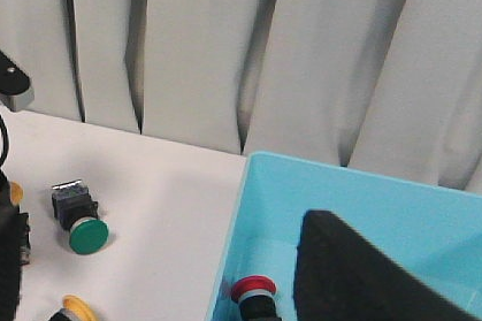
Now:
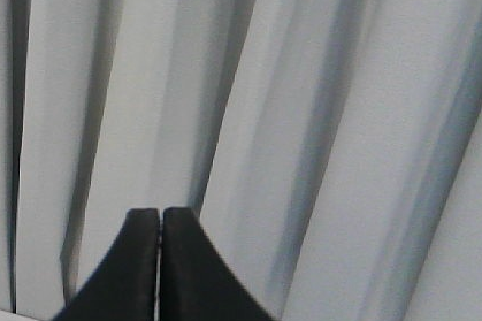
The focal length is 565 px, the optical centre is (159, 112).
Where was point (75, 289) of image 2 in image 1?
[142, 96]
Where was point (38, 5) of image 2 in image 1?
out of view
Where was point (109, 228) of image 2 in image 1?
[174, 25]
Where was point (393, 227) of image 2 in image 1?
out of view
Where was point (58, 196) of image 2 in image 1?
out of view
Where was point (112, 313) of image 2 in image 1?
on the gripper
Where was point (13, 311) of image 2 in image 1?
[82, 120]
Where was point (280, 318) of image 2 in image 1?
[365, 114]
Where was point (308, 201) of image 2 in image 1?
out of view
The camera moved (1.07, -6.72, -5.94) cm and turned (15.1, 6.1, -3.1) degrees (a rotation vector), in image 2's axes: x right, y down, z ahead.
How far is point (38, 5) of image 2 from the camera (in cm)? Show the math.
In image 1: out of view, so can't triangulate
Depth by eye ≈ 57.2 cm
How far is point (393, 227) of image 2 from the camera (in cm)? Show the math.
In image 1: out of view, so can't triangulate
Depth by eye ≈ 58.6 cm
